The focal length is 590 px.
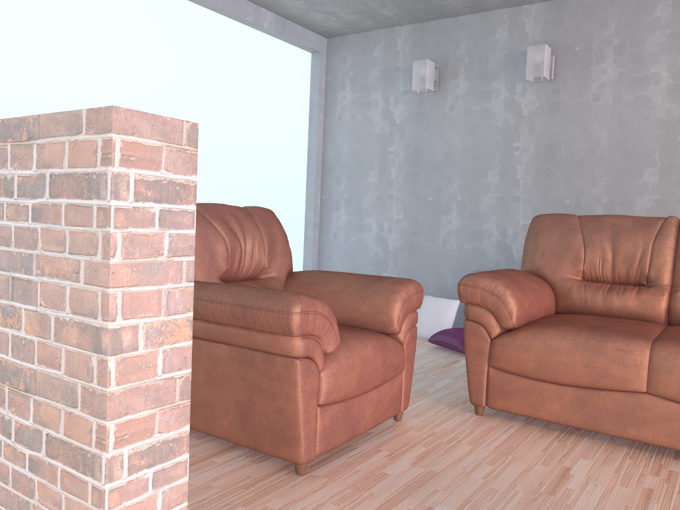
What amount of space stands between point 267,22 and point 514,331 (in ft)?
10.6

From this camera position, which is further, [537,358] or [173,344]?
[537,358]

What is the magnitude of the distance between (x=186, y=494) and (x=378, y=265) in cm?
381

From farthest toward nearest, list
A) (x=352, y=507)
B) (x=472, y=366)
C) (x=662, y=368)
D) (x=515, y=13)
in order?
(x=515, y=13) → (x=472, y=366) → (x=662, y=368) → (x=352, y=507)

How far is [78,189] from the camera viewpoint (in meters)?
1.11

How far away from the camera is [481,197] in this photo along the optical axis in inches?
176

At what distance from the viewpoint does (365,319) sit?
2.49 meters

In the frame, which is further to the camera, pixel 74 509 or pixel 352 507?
pixel 352 507

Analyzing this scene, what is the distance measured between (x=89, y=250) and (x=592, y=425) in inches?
83.2

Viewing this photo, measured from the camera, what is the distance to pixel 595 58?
3.99m

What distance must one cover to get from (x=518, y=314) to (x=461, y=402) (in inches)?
23.3

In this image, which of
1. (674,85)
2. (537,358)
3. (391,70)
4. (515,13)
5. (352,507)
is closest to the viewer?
(352,507)

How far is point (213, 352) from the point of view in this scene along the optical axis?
210cm

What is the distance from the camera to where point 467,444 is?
2.35m

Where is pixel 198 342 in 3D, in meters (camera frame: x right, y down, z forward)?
(-0.52, 0.32, 2.15)

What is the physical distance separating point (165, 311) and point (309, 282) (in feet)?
5.20

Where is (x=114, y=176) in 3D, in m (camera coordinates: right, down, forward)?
(-0.41, -0.14, 1.06)

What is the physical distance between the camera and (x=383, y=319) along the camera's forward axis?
2448 millimetres

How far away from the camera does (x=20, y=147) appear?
1226 mm

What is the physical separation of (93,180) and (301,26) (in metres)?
4.24

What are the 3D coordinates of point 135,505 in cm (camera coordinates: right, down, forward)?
(-40, 49, 115)

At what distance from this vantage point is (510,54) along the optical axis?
431cm

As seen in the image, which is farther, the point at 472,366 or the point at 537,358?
the point at 472,366
